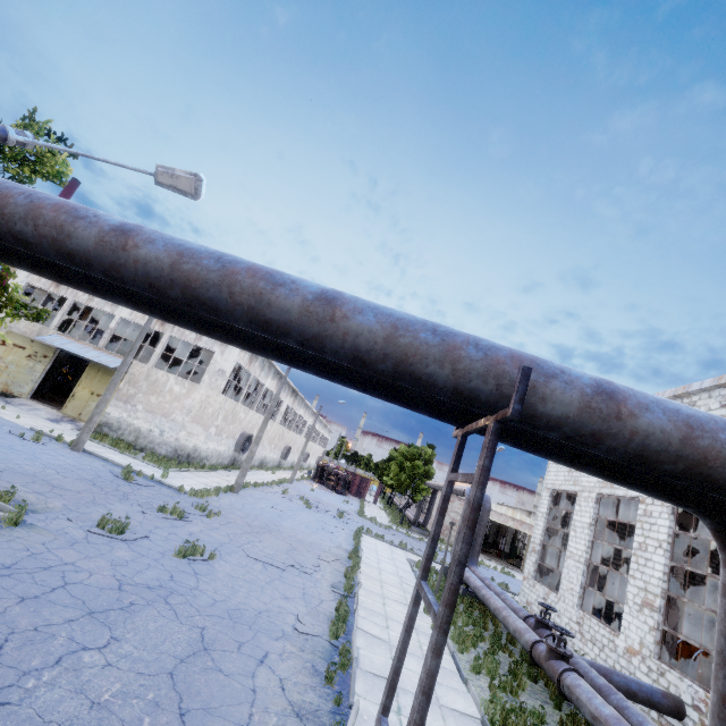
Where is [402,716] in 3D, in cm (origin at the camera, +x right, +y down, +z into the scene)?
(76, 688, 707)

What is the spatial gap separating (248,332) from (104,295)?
5.98ft

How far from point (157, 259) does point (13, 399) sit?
30147 mm

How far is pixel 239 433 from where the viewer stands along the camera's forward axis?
32.1 meters

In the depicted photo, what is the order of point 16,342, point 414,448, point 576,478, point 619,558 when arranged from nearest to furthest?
point 576,478
point 619,558
point 16,342
point 414,448

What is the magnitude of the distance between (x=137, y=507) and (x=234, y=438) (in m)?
18.4

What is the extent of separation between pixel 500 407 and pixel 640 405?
968 mm

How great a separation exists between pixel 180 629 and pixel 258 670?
1741 mm

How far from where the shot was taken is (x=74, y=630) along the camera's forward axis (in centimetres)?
604

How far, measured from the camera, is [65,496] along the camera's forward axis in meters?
11.6

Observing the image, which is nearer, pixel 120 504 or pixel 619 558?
pixel 120 504

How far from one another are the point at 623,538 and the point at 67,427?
34731 millimetres

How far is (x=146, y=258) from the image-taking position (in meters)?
3.01

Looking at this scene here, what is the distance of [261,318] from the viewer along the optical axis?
2.94m

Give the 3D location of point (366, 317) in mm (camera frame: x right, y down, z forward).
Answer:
(31, -358, 2832)

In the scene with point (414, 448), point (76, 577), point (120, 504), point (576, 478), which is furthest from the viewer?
point (414, 448)

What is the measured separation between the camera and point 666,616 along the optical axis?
12117mm

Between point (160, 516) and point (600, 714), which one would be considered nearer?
point (600, 714)

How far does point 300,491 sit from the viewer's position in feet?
115

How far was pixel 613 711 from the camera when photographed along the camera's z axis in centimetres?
766

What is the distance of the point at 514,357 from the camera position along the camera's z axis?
2.76 meters

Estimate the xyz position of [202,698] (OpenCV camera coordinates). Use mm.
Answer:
(-2496, 5212, 5645)

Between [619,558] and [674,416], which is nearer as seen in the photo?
[674,416]
